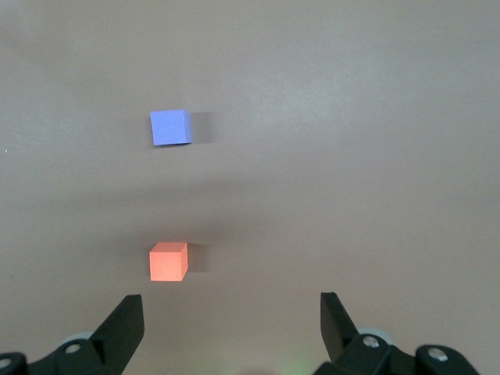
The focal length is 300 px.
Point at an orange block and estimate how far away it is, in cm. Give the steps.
Pixel: (168, 260)
Edges: (149, 262), (188, 262)
Size in the image = 188 - 149 = 39 px
Actual size ~ 7.8 cm
Depth = focal length * actual size / size in the image = 300 * 7.8 / 39 = 60.0 cm
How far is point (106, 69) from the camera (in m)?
0.58
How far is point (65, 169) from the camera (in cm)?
61.4
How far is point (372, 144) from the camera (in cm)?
60.5
